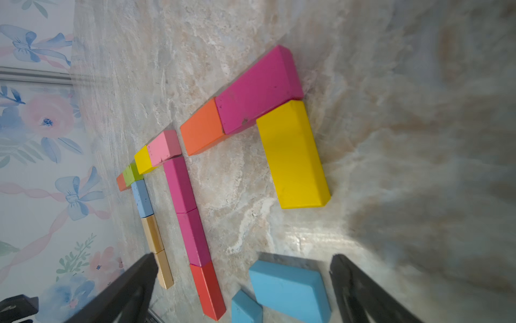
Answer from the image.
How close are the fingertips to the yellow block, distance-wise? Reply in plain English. 0.061 m, roughly.
